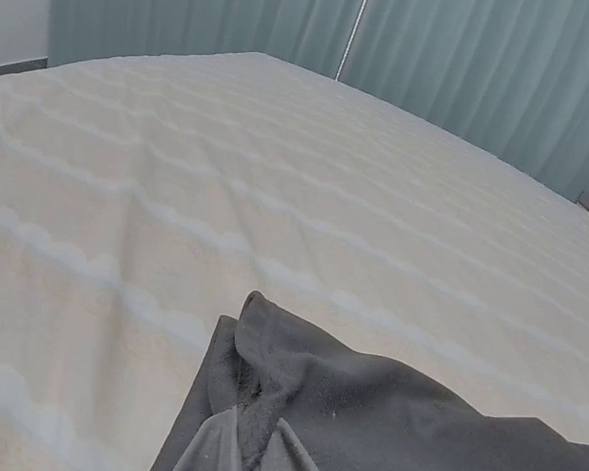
Question: is the point at (358, 254) more distant from the lens than the point at (16, 219)
Return a boolean.
Answer: true

Question: If I'm looking through this camera, how far away is the point at (430, 145) in centimeters? A rough figure will do.
Answer: Somewhere near 76 centimeters.

Question: Depth to the point at (18, 373), please. Answer in centimeters. A rough figure will do.
Answer: Estimated at 11 centimeters.

Question: what depth is the point at (450, 69) at
Answer in centimeters. A rough figure will do.
Answer: Somewhere near 129 centimeters.

Question: What's the range from the camera to the point at (187, 93) in centimeters? A rough figure will do.
Answer: The depth is 47 centimeters.

Question: Need depth of the point at (535, 186) from the camera. Answer in centimeters. A rough figure will do.
Answer: 100 centimeters from the camera.

